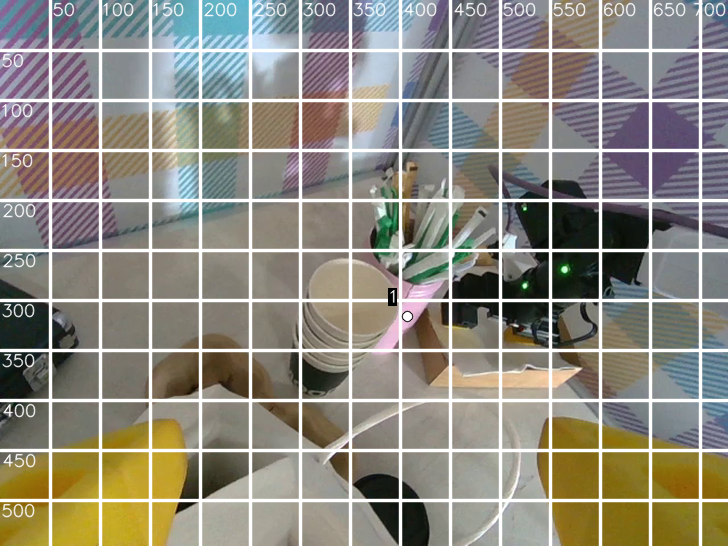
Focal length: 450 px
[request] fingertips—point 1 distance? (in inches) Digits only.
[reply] 17.6
